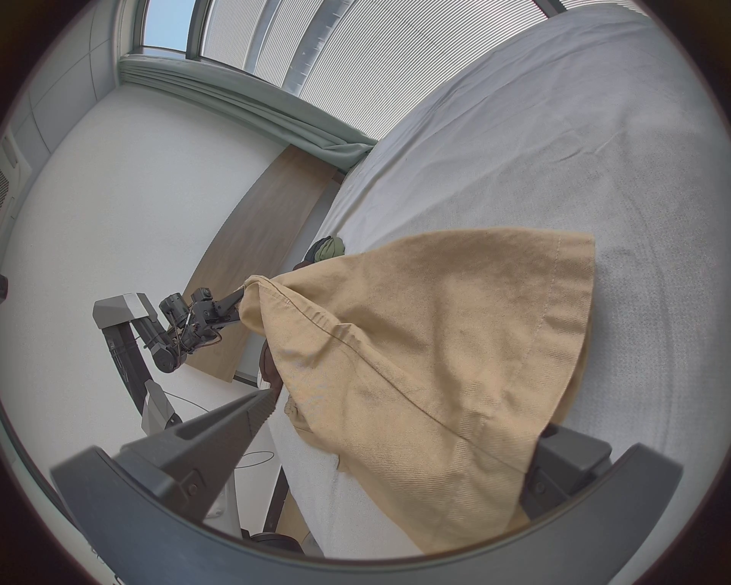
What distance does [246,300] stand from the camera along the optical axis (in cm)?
27.4

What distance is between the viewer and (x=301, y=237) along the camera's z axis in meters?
1.112

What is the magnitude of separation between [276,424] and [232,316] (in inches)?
11.05

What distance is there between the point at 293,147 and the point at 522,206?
150.6 cm

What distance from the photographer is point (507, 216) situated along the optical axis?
143mm

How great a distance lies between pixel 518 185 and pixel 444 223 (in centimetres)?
9.2

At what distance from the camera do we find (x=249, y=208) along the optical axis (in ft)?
3.143

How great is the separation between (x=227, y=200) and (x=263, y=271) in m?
0.498

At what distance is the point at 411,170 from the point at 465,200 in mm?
235

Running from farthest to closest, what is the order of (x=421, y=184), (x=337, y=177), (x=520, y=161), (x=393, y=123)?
1. (x=337, y=177)
2. (x=393, y=123)
3. (x=421, y=184)
4. (x=520, y=161)

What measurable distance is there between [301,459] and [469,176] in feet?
1.527

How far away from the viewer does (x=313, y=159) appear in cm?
119.3

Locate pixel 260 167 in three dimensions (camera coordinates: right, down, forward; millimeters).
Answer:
(-681, -810, 1057)

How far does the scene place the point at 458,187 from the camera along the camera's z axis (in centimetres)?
21.9

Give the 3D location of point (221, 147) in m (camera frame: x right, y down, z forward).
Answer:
(-0.943, -0.952, 0.930)

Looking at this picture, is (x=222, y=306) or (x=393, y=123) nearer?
(x=222, y=306)

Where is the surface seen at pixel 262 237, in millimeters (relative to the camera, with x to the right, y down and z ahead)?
(-554, -295, 977)

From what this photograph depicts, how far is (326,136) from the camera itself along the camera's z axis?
3.326 ft

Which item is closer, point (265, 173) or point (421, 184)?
point (421, 184)

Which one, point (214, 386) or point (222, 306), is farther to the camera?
point (214, 386)

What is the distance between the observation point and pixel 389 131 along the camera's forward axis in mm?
920

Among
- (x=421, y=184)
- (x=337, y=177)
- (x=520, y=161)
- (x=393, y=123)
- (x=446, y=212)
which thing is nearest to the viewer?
(x=520, y=161)

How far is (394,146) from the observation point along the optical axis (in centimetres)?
61.3
